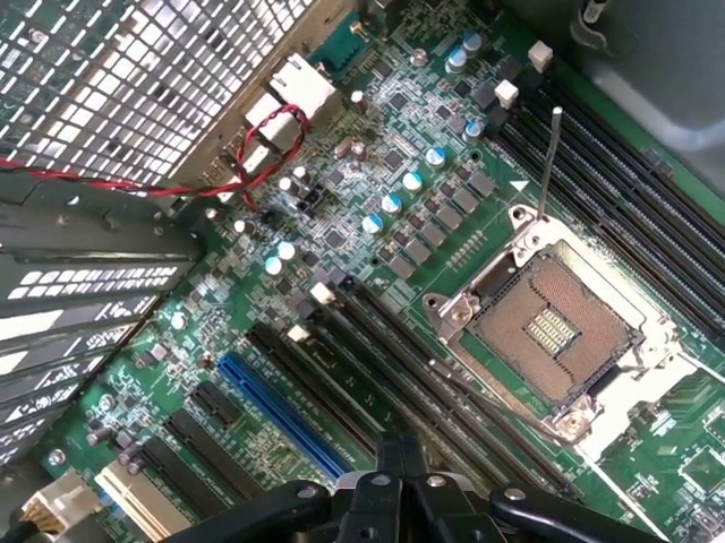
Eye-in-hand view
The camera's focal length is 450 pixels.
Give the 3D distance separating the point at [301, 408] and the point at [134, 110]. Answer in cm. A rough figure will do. It comes to 15 cm.
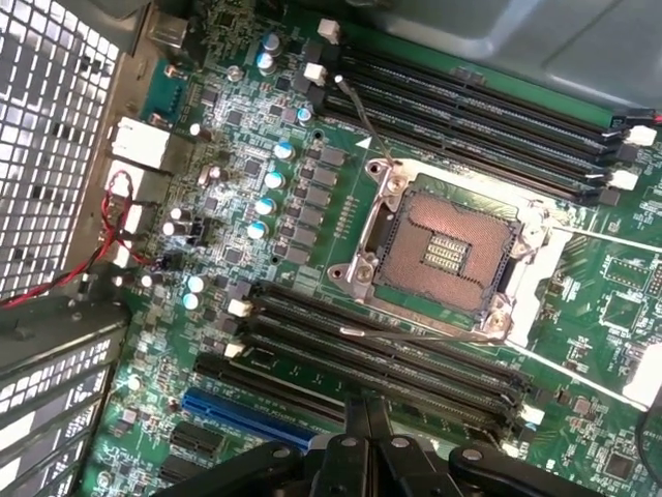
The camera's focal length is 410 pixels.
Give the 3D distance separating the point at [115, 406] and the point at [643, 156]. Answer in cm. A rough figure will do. It comes to 30 cm.
